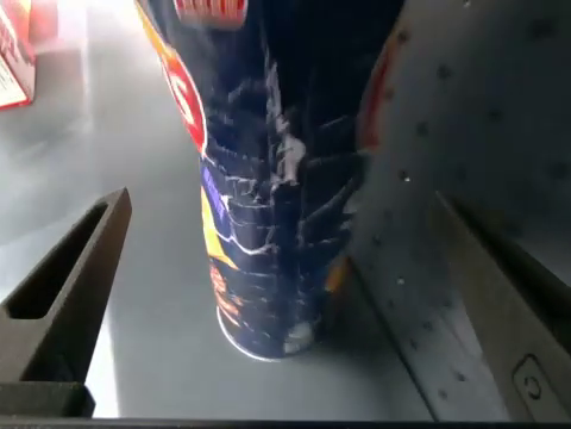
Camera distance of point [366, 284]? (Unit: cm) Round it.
~24 cm

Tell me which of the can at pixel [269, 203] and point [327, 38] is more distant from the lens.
the can at pixel [269, 203]

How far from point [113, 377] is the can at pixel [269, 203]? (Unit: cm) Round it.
~17 cm

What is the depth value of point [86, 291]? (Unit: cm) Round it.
~9 cm

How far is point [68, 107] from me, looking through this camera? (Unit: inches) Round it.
~14 in

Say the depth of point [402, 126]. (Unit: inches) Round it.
~6 in

